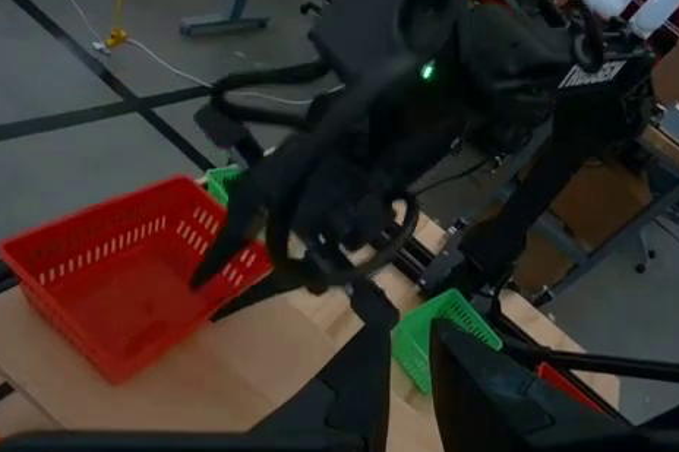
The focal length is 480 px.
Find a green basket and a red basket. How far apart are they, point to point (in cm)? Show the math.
Green basket: at (448, 306), depth ~ 73.8 cm
Red basket: at (103, 265), depth ~ 36.1 cm
Difference across the image ~ 33.2 cm
Depth difference = 73.8 - 36.1 = 37.7 cm
Total distance = sqrt(difference across the image**2 + depth difference**2) = sqrt(33.2**2 + 37.7**2) = 50.2 cm
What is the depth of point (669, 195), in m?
2.190
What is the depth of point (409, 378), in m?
0.642
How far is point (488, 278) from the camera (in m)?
0.744
